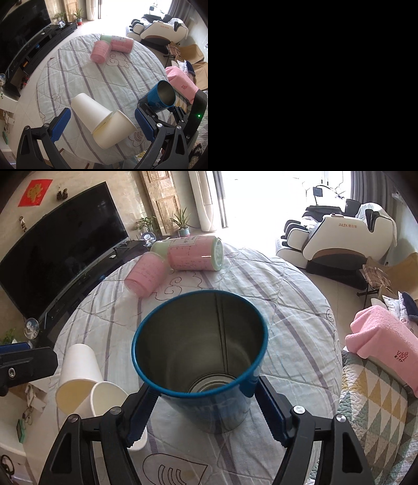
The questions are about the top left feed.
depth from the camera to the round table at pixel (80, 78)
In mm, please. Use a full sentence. The camera sees the round table at pixel (80, 78) at a depth of 258 mm.
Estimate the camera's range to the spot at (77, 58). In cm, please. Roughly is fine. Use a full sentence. Along the camera's viewing axis, the spot at (77, 58) is 29 cm out.
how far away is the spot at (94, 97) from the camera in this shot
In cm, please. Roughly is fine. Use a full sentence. The estimated depth of the spot at (94, 97) from the camera is 23 cm.
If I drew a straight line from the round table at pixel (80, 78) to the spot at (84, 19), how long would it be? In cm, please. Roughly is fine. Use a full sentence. The real-world distance between the round table at pixel (80, 78) and the spot at (84, 19) is approximately 278 cm.
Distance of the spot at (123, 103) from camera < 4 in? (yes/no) No.
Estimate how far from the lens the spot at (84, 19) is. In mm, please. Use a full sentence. The spot at (84, 19) sits 1936 mm from the camera.
